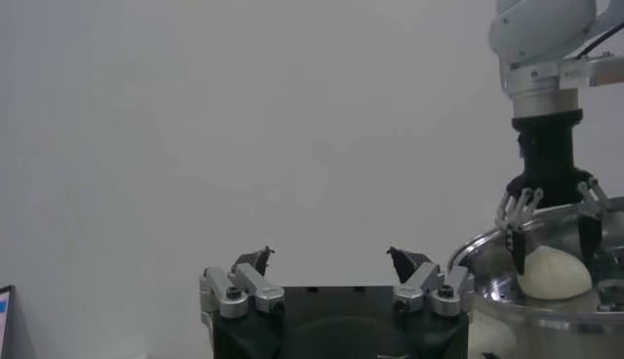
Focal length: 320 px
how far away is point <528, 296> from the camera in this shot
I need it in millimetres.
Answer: 401 millimetres
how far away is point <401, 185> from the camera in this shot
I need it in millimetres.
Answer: 632 millimetres
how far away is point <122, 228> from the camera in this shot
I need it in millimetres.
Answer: 657 millimetres
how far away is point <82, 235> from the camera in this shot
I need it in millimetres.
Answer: 660 millimetres
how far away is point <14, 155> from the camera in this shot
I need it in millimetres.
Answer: 648 millimetres
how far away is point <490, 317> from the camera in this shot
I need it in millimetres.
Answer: 293 millimetres
